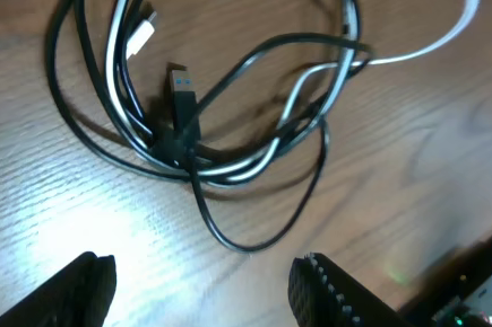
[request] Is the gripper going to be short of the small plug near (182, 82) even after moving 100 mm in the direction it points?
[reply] yep
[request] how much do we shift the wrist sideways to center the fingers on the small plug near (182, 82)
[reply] 0.01 m to the left to line up with the small plug near (182, 82).
